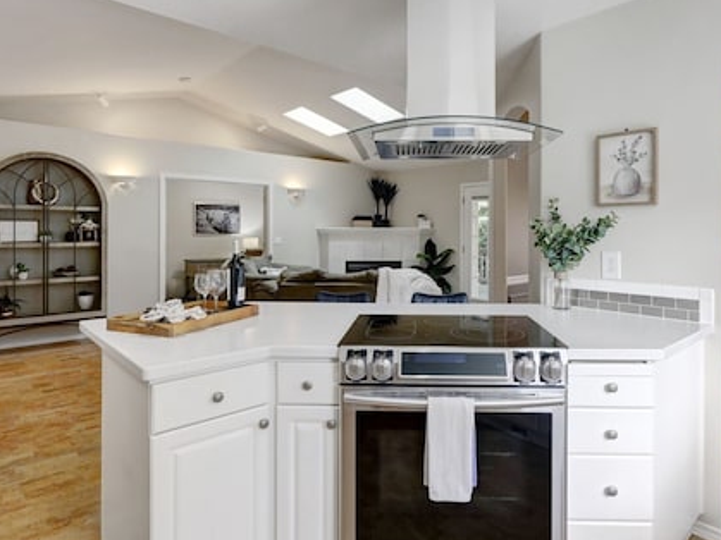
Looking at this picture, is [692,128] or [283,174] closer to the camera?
[692,128]

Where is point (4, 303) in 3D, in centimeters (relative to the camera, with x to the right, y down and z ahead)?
(-384, 34, 555)

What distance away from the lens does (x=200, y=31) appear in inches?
181

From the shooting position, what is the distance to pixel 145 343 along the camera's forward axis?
1.68 m

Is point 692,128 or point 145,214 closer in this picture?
point 692,128

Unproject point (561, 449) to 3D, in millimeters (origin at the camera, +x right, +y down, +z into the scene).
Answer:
(678, 597, 1499)

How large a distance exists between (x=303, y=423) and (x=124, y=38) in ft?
14.3

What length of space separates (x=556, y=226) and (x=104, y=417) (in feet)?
7.10

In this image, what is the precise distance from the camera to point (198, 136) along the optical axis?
7.50 meters

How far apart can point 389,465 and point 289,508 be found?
1.28ft

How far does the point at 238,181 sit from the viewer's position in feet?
24.4

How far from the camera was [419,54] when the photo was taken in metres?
1.90

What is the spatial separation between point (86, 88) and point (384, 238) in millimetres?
4796

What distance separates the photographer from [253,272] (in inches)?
260

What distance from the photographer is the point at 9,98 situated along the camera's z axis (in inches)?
232

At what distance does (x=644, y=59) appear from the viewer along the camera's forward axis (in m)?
1.99

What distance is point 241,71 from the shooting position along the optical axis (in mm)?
5965

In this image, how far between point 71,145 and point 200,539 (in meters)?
5.87

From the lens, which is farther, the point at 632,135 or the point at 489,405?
the point at 632,135

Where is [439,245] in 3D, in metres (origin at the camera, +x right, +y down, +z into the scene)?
(1.45, -0.45, 8.03)

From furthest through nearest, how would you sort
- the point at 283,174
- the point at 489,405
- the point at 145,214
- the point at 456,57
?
1. the point at 283,174
2. the point at 145,214
3. the point at 456,57
4. the point at 489,405

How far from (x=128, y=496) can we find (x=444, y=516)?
1.04m

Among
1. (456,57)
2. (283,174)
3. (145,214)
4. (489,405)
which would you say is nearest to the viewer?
(489,405)
